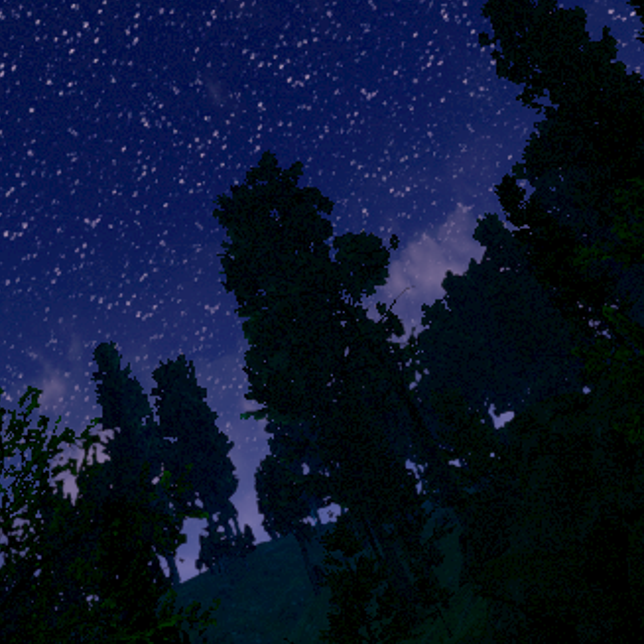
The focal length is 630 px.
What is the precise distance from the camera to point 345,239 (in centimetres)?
7466

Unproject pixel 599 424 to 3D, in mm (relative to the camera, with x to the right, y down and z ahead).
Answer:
(15904, 5733, 35443)

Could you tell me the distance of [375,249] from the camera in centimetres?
7473

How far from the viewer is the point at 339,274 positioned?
7345 centimetres

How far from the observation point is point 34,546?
741 inches

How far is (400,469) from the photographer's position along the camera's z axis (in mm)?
70608

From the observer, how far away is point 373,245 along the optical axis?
75953 millimetres

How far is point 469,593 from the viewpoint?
6418 centimetres

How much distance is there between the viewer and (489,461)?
6061cm

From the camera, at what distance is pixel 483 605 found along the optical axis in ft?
165
